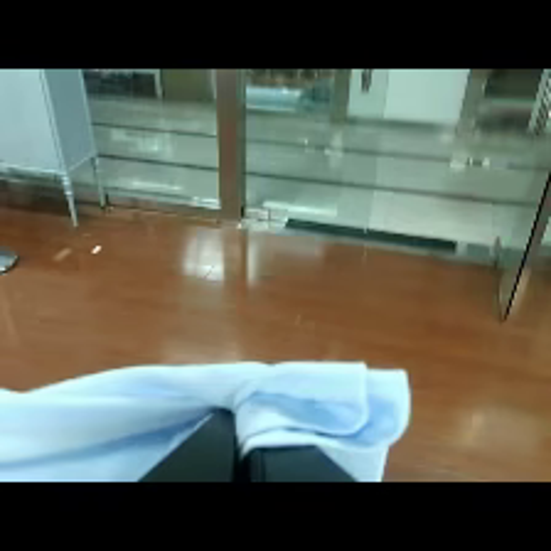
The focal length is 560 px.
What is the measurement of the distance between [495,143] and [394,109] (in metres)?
0.319

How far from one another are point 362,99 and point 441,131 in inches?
10.39

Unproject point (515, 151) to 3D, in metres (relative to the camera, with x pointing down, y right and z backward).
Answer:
(-0.465, 0.828, -1.698)

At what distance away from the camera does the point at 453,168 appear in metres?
1.793

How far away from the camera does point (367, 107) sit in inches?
70.59

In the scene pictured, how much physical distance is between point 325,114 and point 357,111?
0.348 feet

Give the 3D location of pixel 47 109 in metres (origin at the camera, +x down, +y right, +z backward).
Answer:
(-0.677, -0.658, -1.944)

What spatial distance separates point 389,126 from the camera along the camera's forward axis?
5.906 feet

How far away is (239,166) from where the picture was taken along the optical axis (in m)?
2.063

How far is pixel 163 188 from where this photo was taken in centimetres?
225.5

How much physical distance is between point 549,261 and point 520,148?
34.9 centimetres

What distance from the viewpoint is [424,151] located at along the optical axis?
1.799 metres

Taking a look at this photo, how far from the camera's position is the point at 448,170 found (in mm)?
1802

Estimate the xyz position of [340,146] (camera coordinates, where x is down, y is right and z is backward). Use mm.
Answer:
(-538, 341, -1898)

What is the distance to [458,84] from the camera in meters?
1.662

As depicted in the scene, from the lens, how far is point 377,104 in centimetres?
177.7
